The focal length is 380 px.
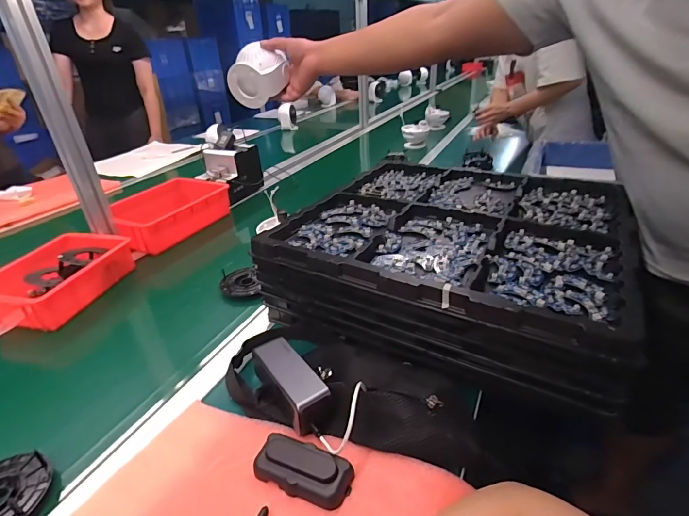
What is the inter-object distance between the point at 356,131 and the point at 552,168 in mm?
1078

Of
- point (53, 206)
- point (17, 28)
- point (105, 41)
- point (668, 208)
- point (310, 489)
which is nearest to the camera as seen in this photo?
point (310, 489)

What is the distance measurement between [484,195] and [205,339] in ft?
2.81

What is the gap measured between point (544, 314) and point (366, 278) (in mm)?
220

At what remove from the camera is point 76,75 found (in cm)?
186.4

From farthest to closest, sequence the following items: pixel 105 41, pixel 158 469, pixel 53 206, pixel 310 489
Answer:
pixel 105 41, pixel 53 206, pixel 158 469, pixel 310 489

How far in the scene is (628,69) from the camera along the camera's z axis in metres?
0.61

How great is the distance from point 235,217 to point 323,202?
21.98 inches

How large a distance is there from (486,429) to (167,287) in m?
1.07

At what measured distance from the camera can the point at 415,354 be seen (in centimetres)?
54.3

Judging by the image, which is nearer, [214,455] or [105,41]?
[214,455]

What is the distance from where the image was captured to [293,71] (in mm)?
844

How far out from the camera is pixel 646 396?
841 mm

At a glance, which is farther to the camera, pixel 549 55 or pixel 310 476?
pixel 549 55

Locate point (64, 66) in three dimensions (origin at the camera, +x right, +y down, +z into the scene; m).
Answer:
(-1.322, -0.906, 1.808)

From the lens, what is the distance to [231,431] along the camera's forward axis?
0.48m

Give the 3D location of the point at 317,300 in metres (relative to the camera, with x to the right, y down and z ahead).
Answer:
(-0.042, 0.067, 0.601)

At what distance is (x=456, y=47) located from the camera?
703 mm

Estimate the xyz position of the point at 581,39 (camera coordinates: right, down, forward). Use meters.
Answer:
(0.404, -0.373, 0.653)

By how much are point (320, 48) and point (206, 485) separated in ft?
2.50

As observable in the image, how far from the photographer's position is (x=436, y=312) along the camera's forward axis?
0.48 m

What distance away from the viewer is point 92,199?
83.3cm

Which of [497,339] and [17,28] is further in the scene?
[17,28]
